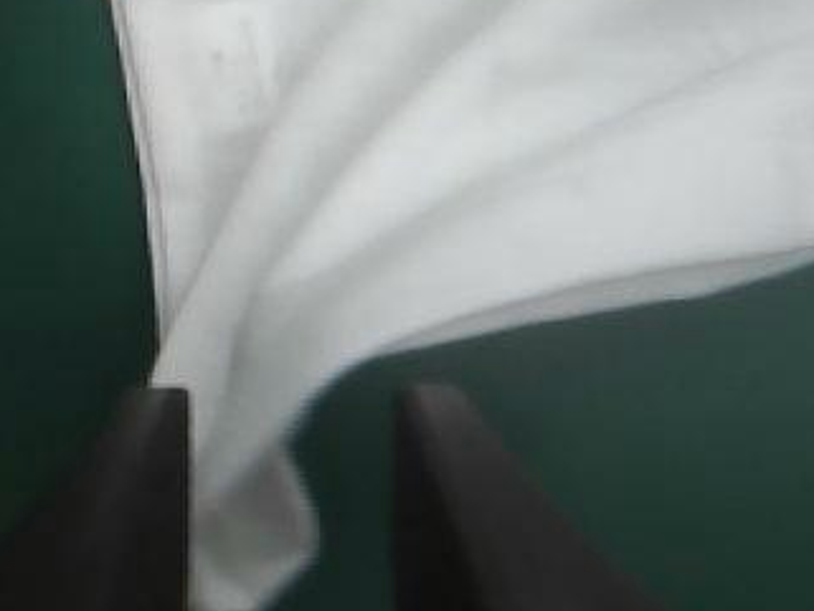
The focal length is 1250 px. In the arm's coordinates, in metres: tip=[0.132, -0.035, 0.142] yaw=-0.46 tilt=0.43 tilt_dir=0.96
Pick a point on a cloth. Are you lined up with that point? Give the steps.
Cloth: at (478, 3)
Spot straight below the gripper: (277, 400)
Offset right in the picture ~ 0.032 m
Offset up in the picture ~ 0.056 m
Picture right, in the arm's axes = (cos(yaw), sin(yaw)) = (cos(-0.46), sin(-0.46)) = (0.896, -0.444)
Picture up, in the arm's axes = (-sin(yaw), cos(yaw)) = (0.444, 0.896)
Move = offset right * picture right + offset up * picture up = 0.032 * (0.896, -0.444) + 0.056 * (0.444, 0.896) = (0.054, 0.036) m
New position = tip + move = (0.132, -0.035) + (0.054, 0.036) = (0.186, 0.001) m
Distance to move = sqrt(0.054**2 + 0.036**2) = 0.065 m
Lined up (within 0.02 m)? 0.065 >= 0.02, so no
